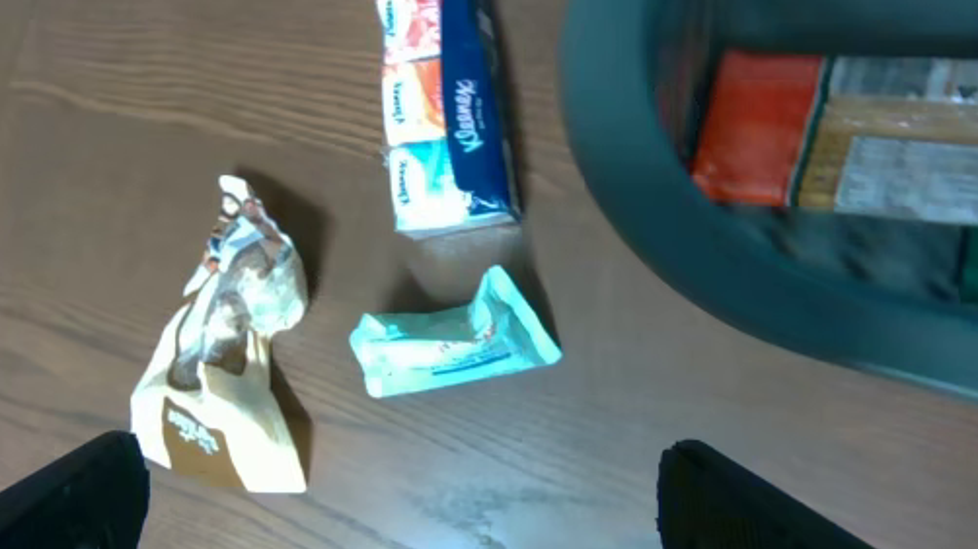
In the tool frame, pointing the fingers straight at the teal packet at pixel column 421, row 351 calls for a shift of 0.5 in right and 6.0 in down.
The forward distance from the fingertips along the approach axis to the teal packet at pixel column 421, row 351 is 9.5 in.
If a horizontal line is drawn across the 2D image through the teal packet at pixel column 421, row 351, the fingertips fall below it.
